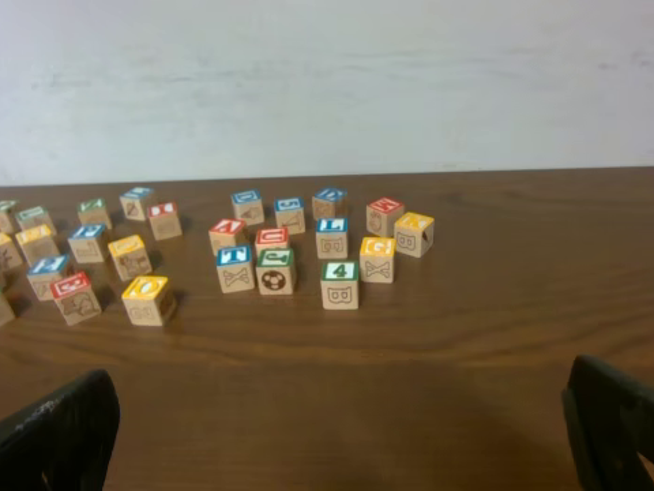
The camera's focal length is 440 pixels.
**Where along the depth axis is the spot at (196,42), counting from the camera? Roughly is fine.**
approx. 22 inches

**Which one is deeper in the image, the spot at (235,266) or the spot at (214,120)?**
the spot at (214,120)

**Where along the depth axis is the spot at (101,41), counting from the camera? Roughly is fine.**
approx. 22 inches

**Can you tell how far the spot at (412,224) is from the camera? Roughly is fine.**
approx. 17 inches

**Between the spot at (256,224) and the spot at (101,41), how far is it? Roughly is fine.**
approx. 12 inches

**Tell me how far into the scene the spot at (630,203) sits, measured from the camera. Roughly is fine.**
approx. 20 inches

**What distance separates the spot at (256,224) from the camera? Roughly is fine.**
approx. 20 inches

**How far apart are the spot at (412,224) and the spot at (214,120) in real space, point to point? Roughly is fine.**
approx. 13 inches

